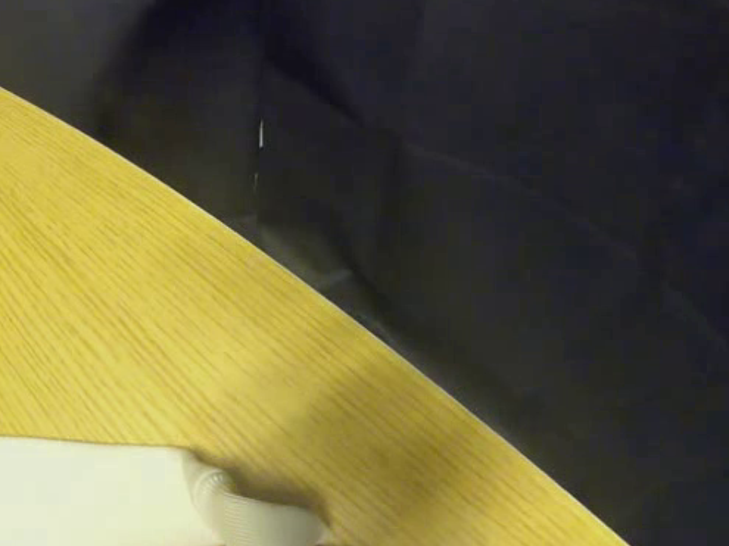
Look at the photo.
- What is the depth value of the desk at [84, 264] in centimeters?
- 20.5 cm from the camera.
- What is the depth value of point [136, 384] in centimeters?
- 17.0 cm from the camera.
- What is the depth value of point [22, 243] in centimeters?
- 21.0 cm from the camera.
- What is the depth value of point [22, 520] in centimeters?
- 11.8 cm from the camera.
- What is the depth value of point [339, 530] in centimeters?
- 14.5 cm from the camera.
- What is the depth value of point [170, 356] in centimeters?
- 18.1 cm from the camera.
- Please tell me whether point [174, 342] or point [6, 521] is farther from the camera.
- The farther one is point [174, 342].
